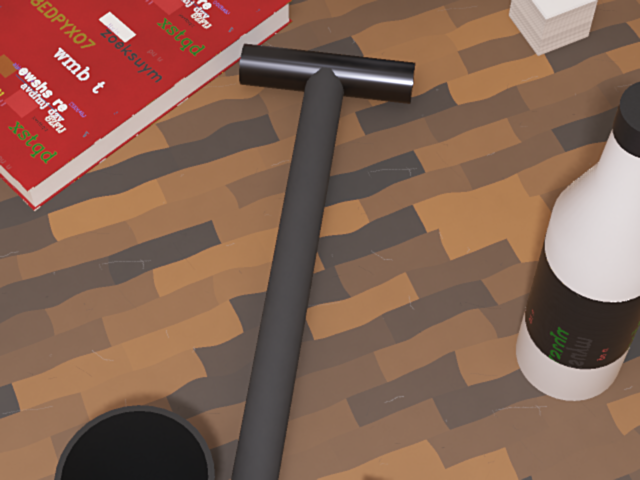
the spot at (344, 171) depth: 82.6cm
the hammer at (299, 226) depth: 77.5cm
the spot at (160, 58) depth: 84.5cm
the spot at (115, 116) depth: 82.1cm
the spot at (524, 246) depth: 79.8cm
